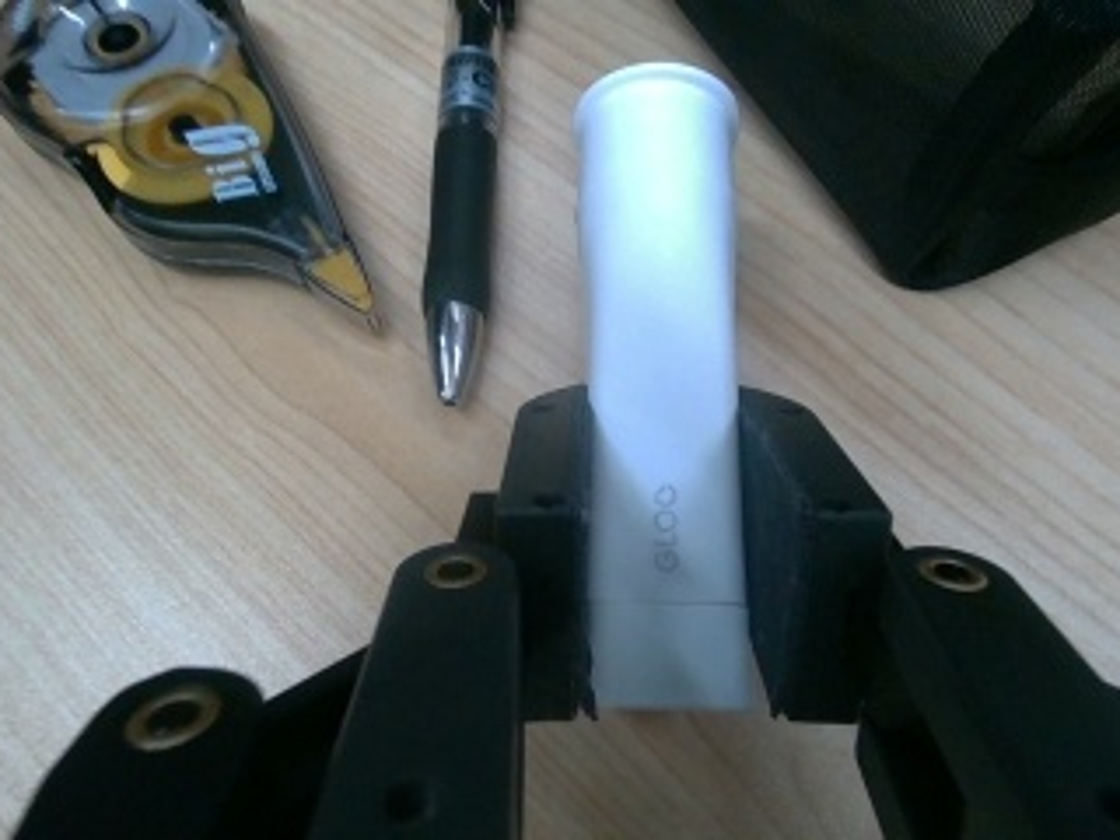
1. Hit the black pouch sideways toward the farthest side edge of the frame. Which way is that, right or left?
left
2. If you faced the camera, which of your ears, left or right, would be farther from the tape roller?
left
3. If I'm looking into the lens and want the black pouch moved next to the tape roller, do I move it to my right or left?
right
